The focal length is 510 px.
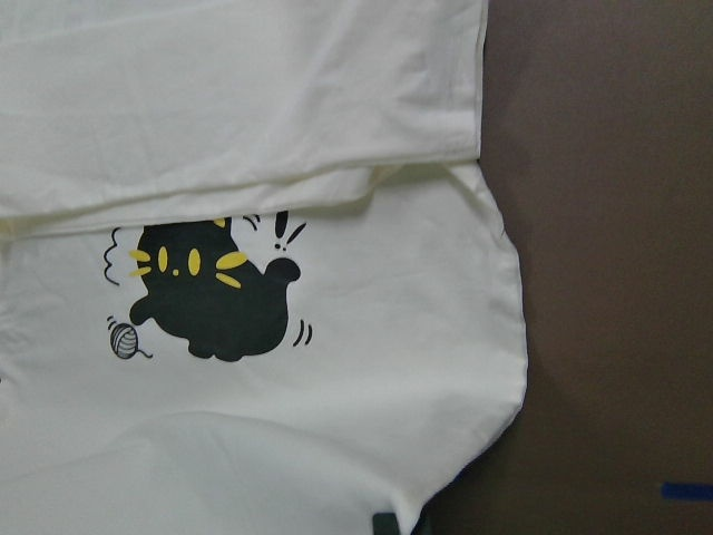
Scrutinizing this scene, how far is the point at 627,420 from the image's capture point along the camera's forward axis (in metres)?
0.311

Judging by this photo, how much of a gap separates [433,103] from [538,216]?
98 mm

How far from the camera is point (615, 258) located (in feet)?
1.002

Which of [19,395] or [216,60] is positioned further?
[19,395]

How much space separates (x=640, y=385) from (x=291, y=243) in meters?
0.243

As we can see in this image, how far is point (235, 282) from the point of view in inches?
15.38

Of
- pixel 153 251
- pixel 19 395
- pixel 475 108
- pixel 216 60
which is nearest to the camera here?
pixel 475 108

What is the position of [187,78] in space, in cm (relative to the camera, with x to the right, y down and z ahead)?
(-12.7, -14.0, 38.6)

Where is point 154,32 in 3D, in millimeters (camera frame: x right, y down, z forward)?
(-156, -178, 393)

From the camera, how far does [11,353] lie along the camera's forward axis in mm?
479

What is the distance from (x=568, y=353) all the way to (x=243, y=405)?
0.779 feet

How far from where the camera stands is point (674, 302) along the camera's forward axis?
0.297 meters

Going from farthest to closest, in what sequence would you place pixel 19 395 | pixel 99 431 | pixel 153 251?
1. pixel 19 395
2. pixel 99 431
3. pixel 153 251

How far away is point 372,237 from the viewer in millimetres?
353

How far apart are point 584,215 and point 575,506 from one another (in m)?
0.183

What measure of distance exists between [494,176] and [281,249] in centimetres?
15.7

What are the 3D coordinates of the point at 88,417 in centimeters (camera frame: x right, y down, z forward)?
(-23.5, 13.2, 45.0)

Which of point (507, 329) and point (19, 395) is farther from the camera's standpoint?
point (19, 395)

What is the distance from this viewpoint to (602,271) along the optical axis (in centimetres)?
30.9

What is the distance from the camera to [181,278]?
1.333 ft

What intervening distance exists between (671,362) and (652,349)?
12mm

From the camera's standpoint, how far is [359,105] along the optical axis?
0.347 meters
